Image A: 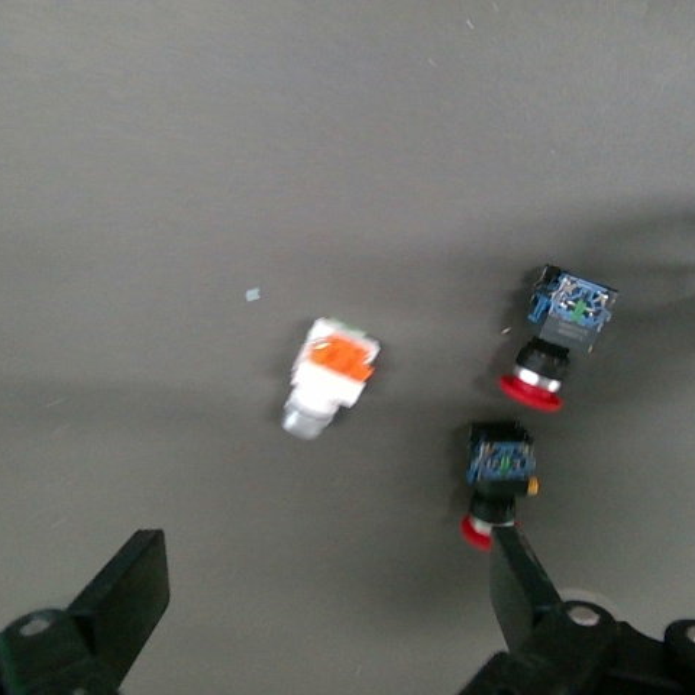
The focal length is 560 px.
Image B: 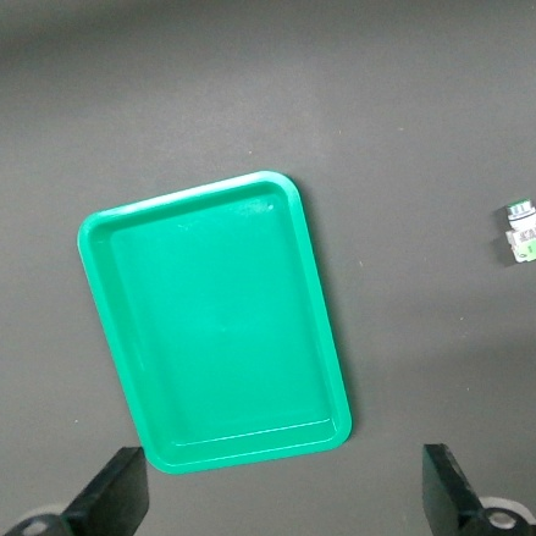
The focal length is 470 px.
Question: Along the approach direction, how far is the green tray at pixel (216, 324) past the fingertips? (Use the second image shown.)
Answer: About 0.410 metres

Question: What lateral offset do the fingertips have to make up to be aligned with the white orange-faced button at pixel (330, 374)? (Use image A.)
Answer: Left: 0.009 metres

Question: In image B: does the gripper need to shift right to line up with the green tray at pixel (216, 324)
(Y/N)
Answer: N

